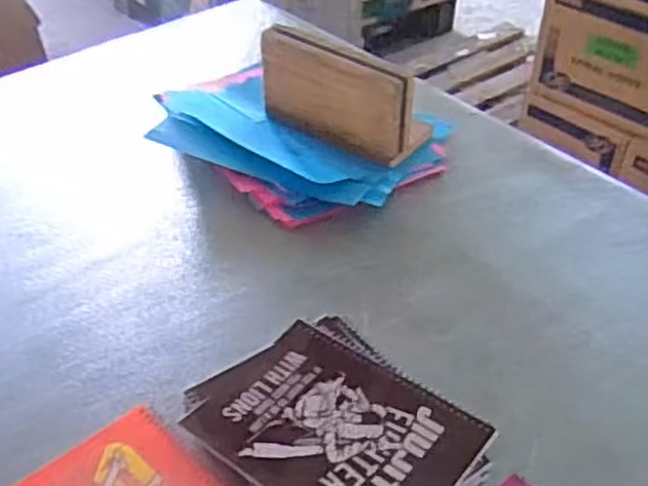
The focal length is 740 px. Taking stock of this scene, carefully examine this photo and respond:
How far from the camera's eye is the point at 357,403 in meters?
0.572

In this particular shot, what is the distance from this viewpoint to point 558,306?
722 mm

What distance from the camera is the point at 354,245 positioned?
782 millimetres

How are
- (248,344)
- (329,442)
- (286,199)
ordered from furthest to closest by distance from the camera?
1. (286,199)
2. (248,344)
3. (329,442)

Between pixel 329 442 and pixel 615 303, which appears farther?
pixel 615 303

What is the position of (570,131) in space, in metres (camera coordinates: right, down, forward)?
(0.668, -0.295, 2.027)

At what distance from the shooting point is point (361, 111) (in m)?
0.880

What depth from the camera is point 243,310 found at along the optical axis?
0.721 m

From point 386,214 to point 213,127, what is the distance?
262mm

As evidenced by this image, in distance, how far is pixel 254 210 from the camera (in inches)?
33.08

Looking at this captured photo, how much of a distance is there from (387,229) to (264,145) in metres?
0.216

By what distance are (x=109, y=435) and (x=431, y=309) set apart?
325 millimetres

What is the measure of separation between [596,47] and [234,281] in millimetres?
1507

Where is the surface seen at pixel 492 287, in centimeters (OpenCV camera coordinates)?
(17.1, 4.7, 74.0)

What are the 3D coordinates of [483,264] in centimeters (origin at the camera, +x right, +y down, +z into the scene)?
(16.6, 2.5, 76.5)

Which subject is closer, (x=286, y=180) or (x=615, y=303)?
(x=615, y=303)

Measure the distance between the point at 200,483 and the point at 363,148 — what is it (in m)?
0.510

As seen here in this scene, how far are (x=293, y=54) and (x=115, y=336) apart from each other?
1.316ft

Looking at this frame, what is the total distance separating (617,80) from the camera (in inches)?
75.09

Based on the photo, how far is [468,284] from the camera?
74.5cm

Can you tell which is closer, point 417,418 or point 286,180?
point 417,418

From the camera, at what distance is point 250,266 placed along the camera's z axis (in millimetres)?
769

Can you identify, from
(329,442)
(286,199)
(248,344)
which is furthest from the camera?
(286,199)
